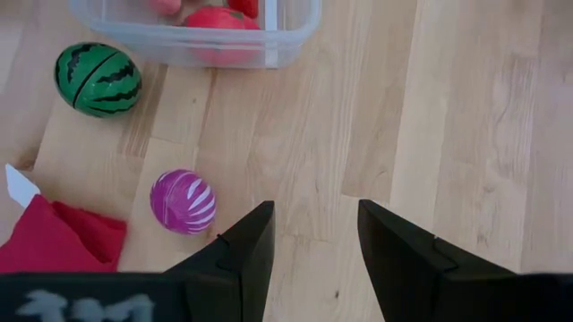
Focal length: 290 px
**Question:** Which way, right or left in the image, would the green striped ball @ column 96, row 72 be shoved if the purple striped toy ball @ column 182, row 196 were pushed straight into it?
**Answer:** left

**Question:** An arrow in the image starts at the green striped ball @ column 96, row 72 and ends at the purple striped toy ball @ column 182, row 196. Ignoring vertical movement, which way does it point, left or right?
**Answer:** right

